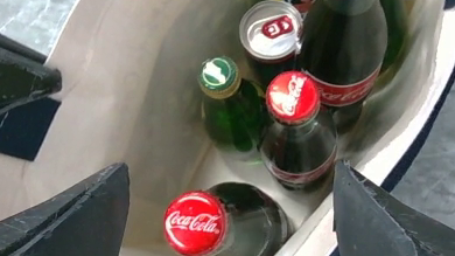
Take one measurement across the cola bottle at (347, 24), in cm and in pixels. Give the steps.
Physical size ≈ 5.1 cm
Edge pixels: (308, 13), (386, 35)
Apparent size = √((386 − 308)² + (35 − 13)²) = 81 px
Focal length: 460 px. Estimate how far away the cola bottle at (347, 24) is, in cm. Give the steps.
Depth = focal length × physical size ÷ apparent size = 460 × 5.1 ÷ 81 = 29.0 cm
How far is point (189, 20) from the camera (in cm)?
37.0
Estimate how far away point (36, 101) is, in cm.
25.0
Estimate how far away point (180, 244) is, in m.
0.185
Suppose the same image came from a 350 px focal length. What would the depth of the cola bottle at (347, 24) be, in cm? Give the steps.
Depth = focal length × physical size ÷ apparent size = 350 × 5.1 ÷ 81 = 22.0 cm
